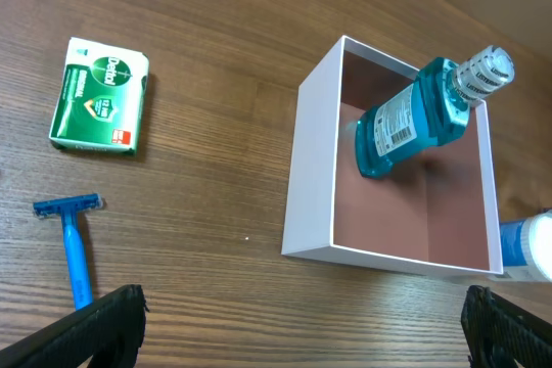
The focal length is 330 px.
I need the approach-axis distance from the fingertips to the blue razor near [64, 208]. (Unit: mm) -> That'd be 134 mm.
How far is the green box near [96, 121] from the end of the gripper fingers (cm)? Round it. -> 23 cm from the fingertips.
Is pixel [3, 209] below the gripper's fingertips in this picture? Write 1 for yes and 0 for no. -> 0.
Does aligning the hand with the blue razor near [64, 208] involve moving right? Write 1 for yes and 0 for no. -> 0
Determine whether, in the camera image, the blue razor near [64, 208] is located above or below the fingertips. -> The blue razor near [64, 208] appears above the fingertips in the camera image.
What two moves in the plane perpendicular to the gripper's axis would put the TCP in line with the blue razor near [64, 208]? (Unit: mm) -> The gripper should go 173 mm left and 47 mm down.
